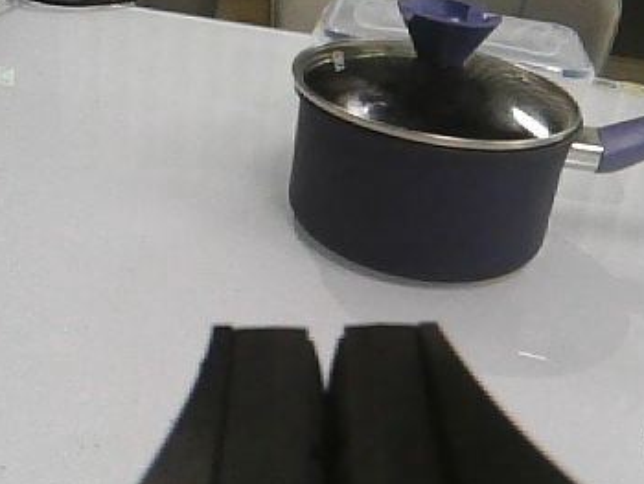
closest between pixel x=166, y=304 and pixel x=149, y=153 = pixel x=166, y=304
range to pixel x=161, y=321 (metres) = 0.450
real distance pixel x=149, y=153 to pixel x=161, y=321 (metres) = 0.196
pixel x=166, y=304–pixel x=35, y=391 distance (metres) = 0.086
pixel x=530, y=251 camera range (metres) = 0.533
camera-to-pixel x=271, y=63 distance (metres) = 0.813
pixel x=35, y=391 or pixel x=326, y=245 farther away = pixel x=326, y=245
